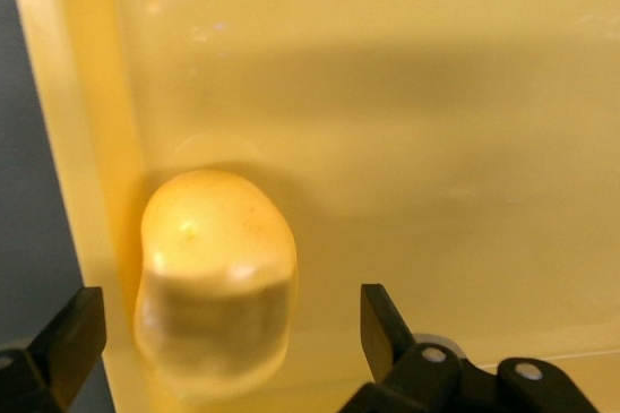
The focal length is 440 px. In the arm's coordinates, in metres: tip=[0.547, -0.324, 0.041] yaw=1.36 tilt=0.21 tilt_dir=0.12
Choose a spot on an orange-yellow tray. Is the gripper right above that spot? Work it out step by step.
Orange-yellow tray: pixel (66, 99)
Spot straight below the gripper: (233, 314)
Gap right in the image ≈ -0.057 m
Gap up in the image ≈ 0.081 m
Image right, in the arm's axes = (cos(yaw), sin(yaw)) = (cos(1.36), sin(1.36)) = (0.209, 0.978)
Image up, in the arm's axes = (-sin(yaw), cos(yaw)) = (-0.978, 0.209)
Move = gap right × image right + gap up × image up = -0.057 × (0.209, 0.978) + 0.081 × (-0.978, 0.209) = (-0.091, -0.039) m
Target = tip + move = (0.547, -0.324) + (-0.091, -0.039) = (0.456, -0.363) m
Length of the move = √((-0.091)² + (-0.039)²) = 0.099 m
Lined up (within 0.02 m)? 0.099 ≥ 0.02, so no
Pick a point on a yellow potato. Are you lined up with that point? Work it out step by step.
Yellow potato: pixel (218, 256)
Spot straight below the gripper: (233, 314)
Gap right in the image ≈ -0.004 m
Gap up in the image ≈ 0.026 m
Image right, in the arm's axes = (cos(yaw), sin(yaw)) = (cos(1.36), sin(1.36)) = (0.209, 0.978)
Image up, in the arm's axes = (-sin(yaw), cos(yaw)) = (-0.978, 0.209)
Move = gap right × image right + gap up × image up = -0.004 × (0.209, 0.978) + 0.026 × (-0.978, 0.209) = (-0.026, 0.002) m
Target = tip + move = (0.547, -0.324) + (-0.026, 0.002) = (0.521, -0.322) m
Length of the move = √((-0.026)² + 0.002²) = 0.026 m
Lined up (within 0.02 m)? 0.026 ≥ 0.02, so no
